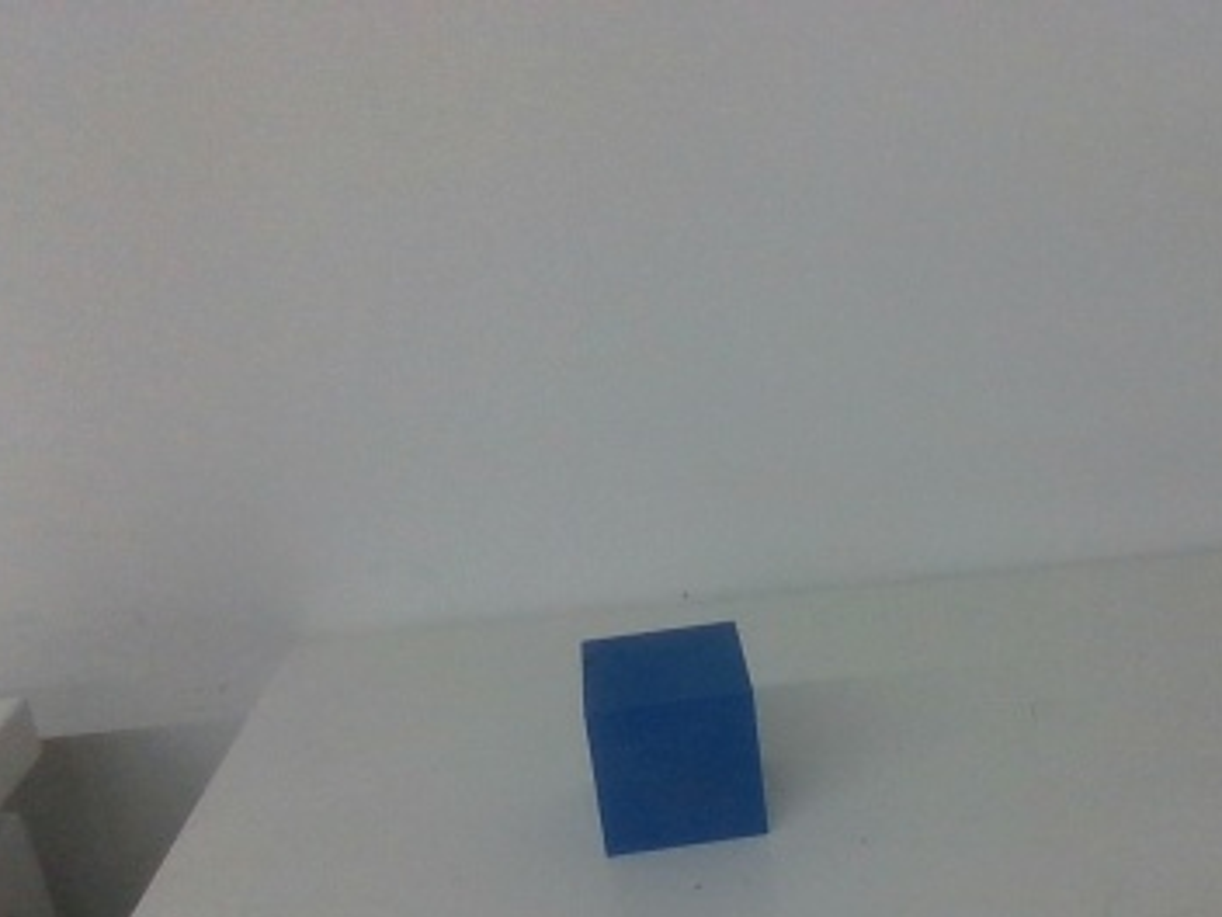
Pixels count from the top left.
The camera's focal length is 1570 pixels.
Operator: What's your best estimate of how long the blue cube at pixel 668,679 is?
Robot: 69 millimetres
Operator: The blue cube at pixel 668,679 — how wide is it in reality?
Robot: 49 millimetres
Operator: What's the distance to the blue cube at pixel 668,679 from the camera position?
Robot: 482 millimetres
